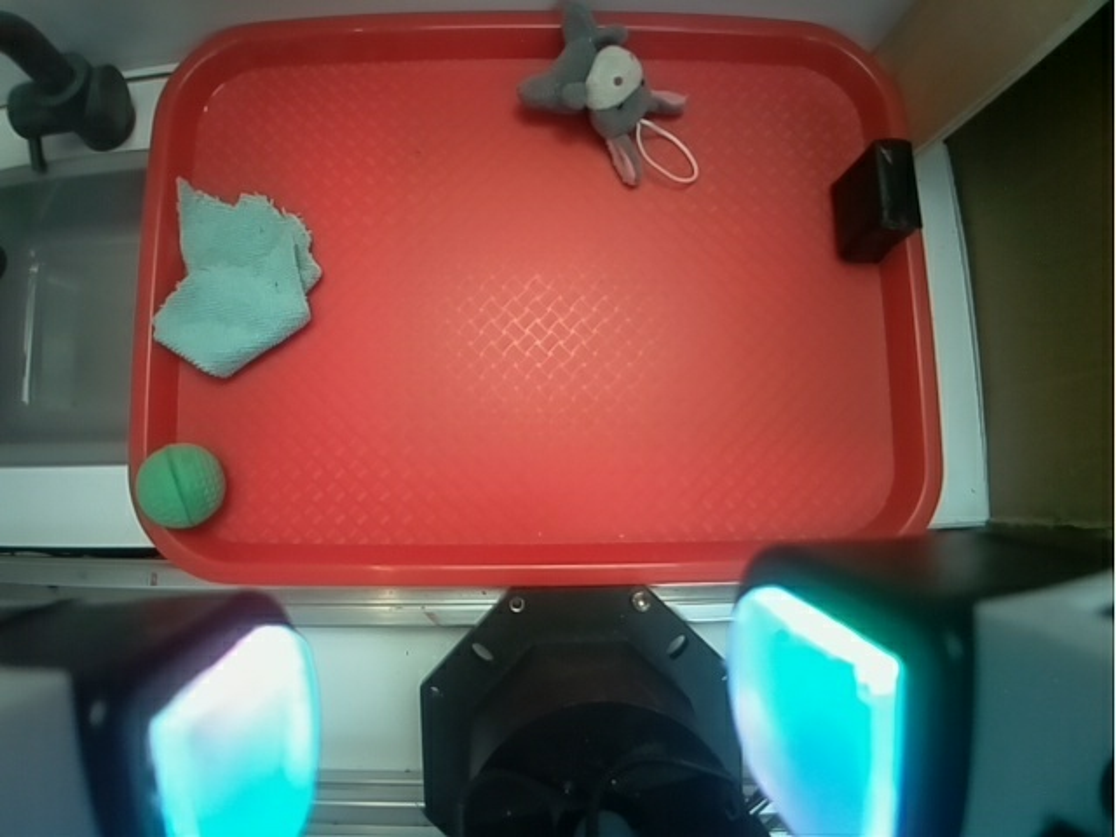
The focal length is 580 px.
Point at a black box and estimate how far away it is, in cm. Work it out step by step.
Location: (877, 199)
Opposite edges: (868, 149), (881, 258)
Size in the image = sqrt((881 - 868)^2 + (258 - 149)^2) = 110 px
Real size: about 5.5 cm
Depth = focal length * real size / size in the image = 580 * 5.5 / 110 = 29.0 cm
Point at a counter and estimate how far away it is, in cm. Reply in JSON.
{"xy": [393, 672], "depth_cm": 28.4}
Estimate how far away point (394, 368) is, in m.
0.30
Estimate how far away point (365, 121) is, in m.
0.31
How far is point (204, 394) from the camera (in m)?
0.29
